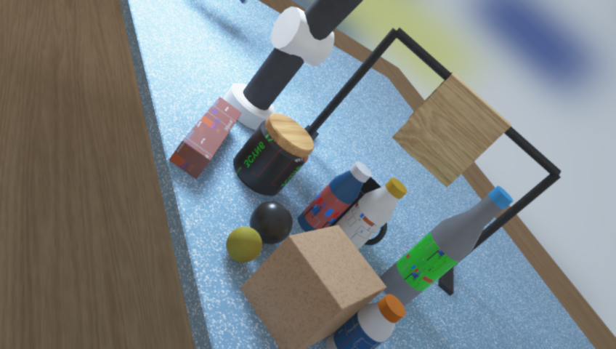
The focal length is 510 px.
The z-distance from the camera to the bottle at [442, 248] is 73.6 cm.
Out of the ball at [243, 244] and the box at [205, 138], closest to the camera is the ball.
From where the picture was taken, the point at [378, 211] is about 71.6 cm away.
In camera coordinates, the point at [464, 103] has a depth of 87.4 cm.
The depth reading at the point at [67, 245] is 143.7 cm.
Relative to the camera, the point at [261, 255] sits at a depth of 65.5 cm.
